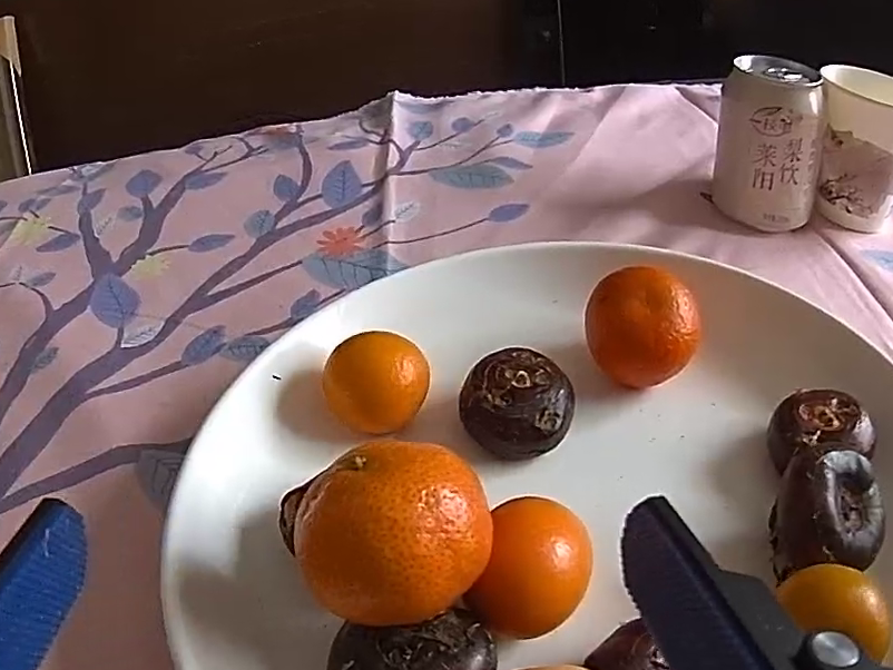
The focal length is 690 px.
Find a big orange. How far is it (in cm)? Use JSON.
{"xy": [394, 532], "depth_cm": 14.1}
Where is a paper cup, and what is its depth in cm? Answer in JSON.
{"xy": [867, 146], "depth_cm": 28.9}
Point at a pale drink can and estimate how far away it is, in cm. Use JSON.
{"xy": [768, 143], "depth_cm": 30.7}
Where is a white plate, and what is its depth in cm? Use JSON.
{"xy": [726, 404], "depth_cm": 23.2}
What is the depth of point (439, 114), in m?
0.506
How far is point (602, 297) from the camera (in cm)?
24.0
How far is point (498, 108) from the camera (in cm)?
50.5
